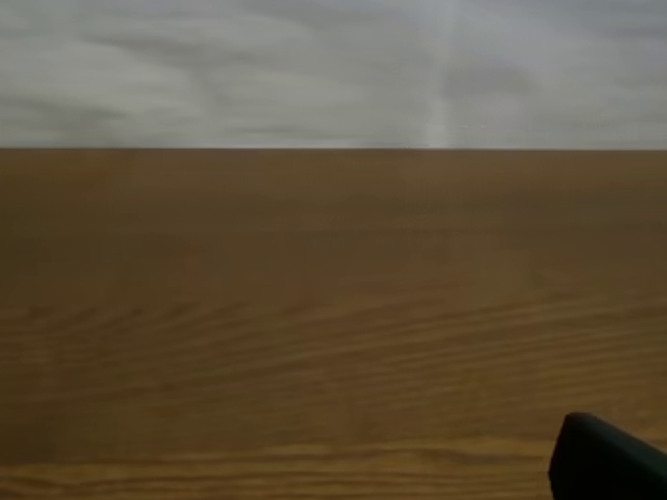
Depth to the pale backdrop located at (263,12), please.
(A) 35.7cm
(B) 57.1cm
B

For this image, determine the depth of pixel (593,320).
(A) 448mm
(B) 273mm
A

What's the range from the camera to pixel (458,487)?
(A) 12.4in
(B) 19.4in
A

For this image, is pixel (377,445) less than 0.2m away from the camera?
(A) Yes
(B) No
B

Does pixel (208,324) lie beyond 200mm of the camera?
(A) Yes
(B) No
A

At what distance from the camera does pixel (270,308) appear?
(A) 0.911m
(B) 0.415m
B

